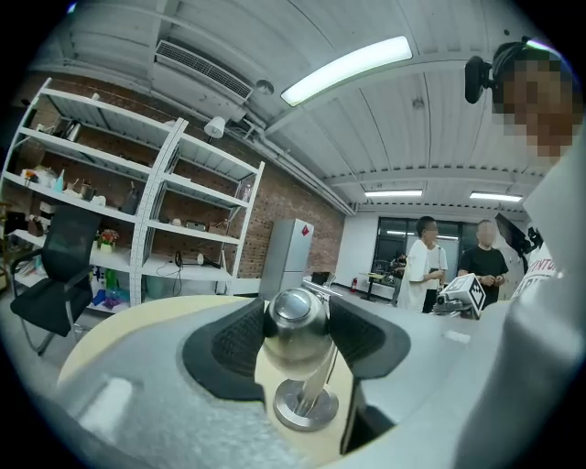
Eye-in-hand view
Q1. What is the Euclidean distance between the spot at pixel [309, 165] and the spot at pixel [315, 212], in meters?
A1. 1.144 m

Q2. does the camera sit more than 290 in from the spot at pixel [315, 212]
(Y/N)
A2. N

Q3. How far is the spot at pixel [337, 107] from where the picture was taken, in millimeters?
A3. 1301 mm

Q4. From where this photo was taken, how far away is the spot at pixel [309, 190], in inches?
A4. 124.2 in

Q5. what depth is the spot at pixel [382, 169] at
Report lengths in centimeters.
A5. 221.2 cm

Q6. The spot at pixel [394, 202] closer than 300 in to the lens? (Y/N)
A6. Y

